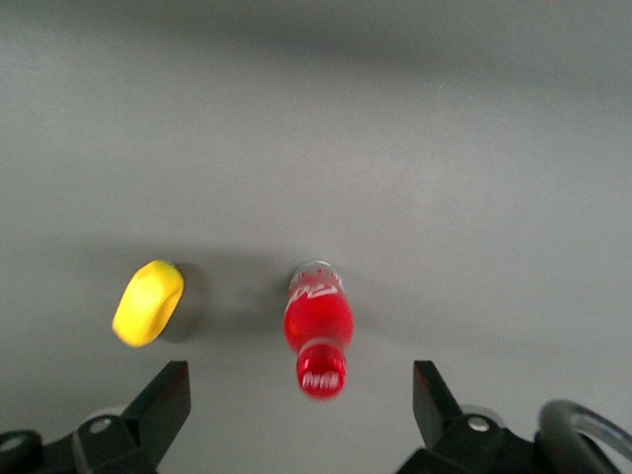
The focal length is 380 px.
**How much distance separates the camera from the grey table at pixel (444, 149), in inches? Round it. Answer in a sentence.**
The camera sees the grey table at pixel (444, 149) at a depth of 14 in.

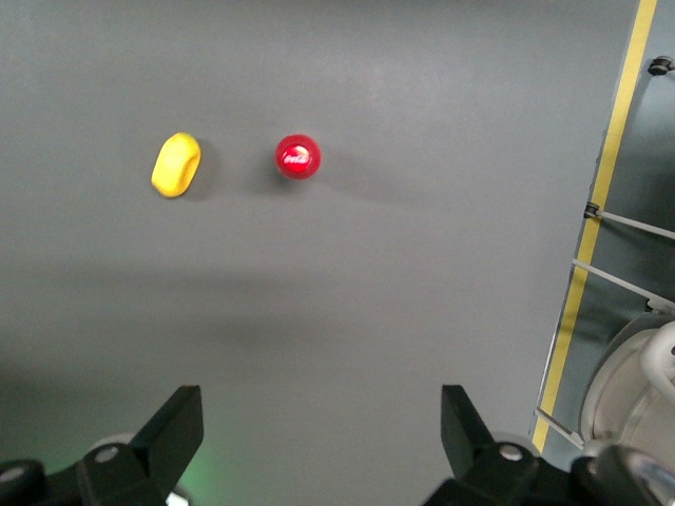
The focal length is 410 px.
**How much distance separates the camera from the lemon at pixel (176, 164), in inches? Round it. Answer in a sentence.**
The camera sees the lemon at pixel (176, 164) at a depth of 20 in.

